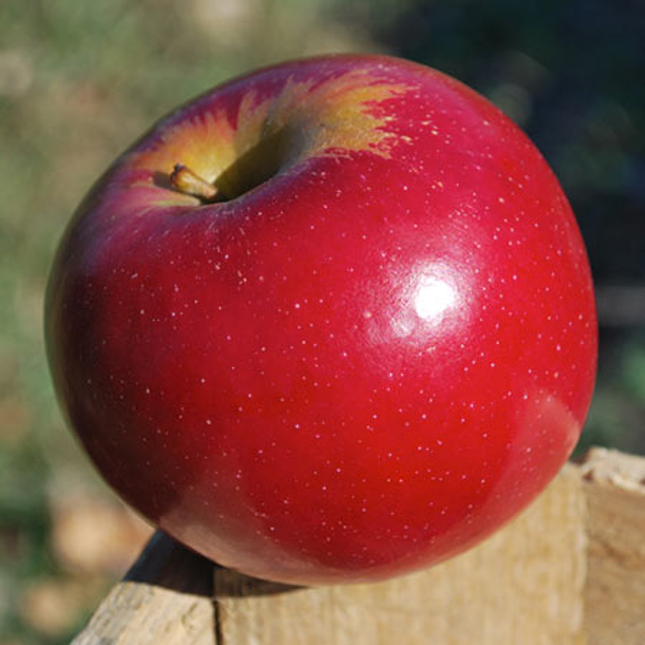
1. I'd like to know the width of the red apple. Measure in mm.
77
2. Compute the depth of the red apple in camera coordinates. Measure in mm.
213
